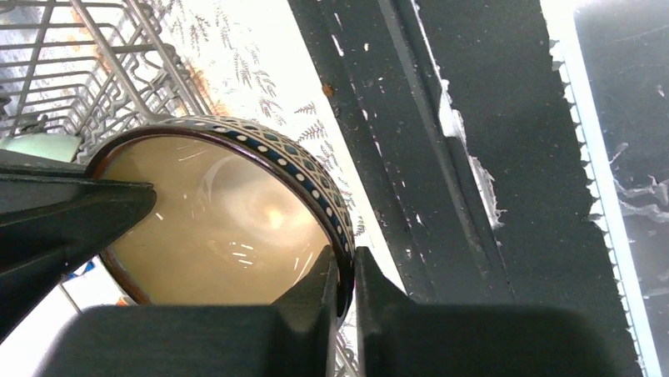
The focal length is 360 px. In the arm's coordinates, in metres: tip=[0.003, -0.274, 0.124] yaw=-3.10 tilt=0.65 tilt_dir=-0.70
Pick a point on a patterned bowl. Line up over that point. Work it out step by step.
Patterned bowl: pixel (251, 143)
Going straight down, the gripper lands at: (434, 167)
Offset right in the picture ≈ -0.021 m
Offset up in the picture ≈ 0.049 m
Picture right, in the arm's axes = (cos(yaw), sin(yaw)) = (cos(-3.10), sin(-3.10)) = (-0.999, -0.042)
Picture up, in the arm's axes = (-sin(yaw), cos(yaw)) = (0.042, -0.999)
Move = offset right × picture right + offset up × picture up = -0.021 × (-0.999, -0.042) + 0.049 × (0.042, -0.999) = (0.023, -0.048) m
Target = tip + move = (0.003, -0.274) + (0.023, -0.048) = (0.026, -0.322) m
Length of the move = √(0.023² + (-0.048)²) = 0.053 m
Lined up before moving (within 0.02 m)? 0.053 ≥ 0.02, so no
